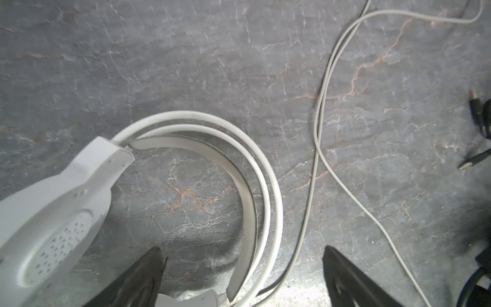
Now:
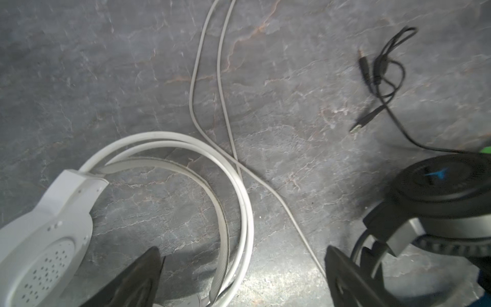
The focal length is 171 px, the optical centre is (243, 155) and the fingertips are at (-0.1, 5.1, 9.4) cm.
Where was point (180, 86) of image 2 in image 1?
[307, 103]
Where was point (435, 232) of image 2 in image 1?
out of view
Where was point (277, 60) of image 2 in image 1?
[396, 90]
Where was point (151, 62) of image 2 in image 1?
[282, 76]
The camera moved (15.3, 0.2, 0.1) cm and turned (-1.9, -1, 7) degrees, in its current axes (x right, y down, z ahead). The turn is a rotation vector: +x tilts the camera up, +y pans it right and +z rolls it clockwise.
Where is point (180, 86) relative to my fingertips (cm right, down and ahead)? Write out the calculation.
Same point in image 1: (307, 103)
Lens distortion: small
Corrected for the turn = (307, 103) rotated by (1.9, 1, -7) degrees = (304, 89)
Shift in x = 304 − 180 = 124 px
Pixels from centre = 304 − 243 = 61 px
Depth = (focal length × move right − pixels from centre × move ahead) ÷ shift = (171 × 15.3 − 61 × 0.1) ÷ 124 = (2616.3 − 6.1) ÷ 124 = 2610.2 ÷ 124 = 21.0 cm
Right of the camera ≈ -7.8 cm
Down from the camera ≈ -8.0 cm
From the fingertips = (right, down, depth) − fingertips = (-7.8, -8.0, 21.0) − (-0.1, 5.1, 9.4) = (-7.7, -13.1, 11.6) cm
Between the fingers? no
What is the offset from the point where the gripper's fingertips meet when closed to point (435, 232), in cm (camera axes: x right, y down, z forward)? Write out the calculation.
Same point in image 1: out of view, so can't triangulate
Estimated depth ≈ 15.3 cm
Right of the camera ≈ 17.2 cm
Down from the camera ≈ 6.4 cm
From the fingertips = (right, down, depth) − fingertips = (17.2, 6.4, 15.3) − (-0.1, 5.1, 9.4) = (17.3, 1.3, 5.9) cm
Between the fingers? no
